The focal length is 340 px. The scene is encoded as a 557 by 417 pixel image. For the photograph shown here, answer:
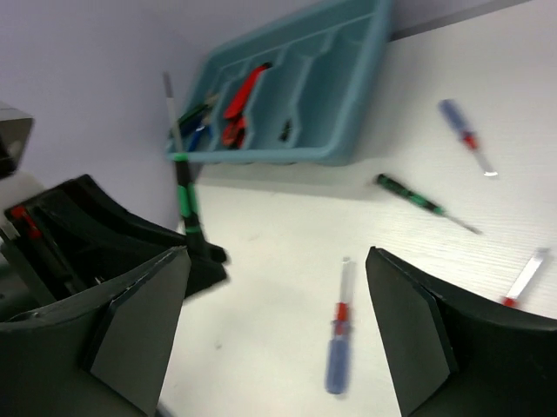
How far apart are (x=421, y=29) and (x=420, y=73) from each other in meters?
0.094

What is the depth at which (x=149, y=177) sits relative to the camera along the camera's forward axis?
0.795 m

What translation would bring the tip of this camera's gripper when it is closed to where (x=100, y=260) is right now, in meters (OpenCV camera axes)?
(-0.111, 0.013, 0.067)

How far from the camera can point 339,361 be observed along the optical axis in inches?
15.80

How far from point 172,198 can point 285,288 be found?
0.432 metres

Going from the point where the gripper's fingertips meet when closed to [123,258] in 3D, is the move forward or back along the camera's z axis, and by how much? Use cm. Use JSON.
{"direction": "forward", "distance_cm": 7.0}

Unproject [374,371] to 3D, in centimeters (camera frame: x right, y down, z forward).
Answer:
(10.9, 18.1, 37.5)

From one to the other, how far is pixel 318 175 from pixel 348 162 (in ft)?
0.178

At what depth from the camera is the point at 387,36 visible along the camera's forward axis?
49.5cm

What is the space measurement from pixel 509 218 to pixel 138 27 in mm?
794

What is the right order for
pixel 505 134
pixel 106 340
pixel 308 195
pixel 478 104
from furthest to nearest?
pixel 308 195 → pixel 478 104 → pixel 505 134 → pixel 106 340

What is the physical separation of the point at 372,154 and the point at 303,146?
12.0 cm

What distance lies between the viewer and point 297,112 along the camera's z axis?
0.551m

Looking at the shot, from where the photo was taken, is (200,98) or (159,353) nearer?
(159,353)

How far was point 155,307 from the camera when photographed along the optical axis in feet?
0.363

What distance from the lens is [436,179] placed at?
41.0cm

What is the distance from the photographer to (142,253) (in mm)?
222

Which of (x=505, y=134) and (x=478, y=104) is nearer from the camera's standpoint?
(x=505, y=134)

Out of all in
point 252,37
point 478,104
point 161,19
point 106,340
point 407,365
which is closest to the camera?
point 106,340

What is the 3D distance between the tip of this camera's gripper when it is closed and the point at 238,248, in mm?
477

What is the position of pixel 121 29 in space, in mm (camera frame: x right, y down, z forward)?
(-331, -382, 729)

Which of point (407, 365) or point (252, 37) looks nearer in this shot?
point (407, 365)

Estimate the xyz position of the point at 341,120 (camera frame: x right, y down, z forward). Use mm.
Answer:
(84, -110, 435)

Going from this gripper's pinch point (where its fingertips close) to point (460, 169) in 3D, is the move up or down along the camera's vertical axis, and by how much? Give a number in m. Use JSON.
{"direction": "up", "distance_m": 0.064}

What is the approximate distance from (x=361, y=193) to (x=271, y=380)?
28.3 centimetres

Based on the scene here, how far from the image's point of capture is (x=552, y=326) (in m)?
0.061

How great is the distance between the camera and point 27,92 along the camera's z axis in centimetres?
63.0
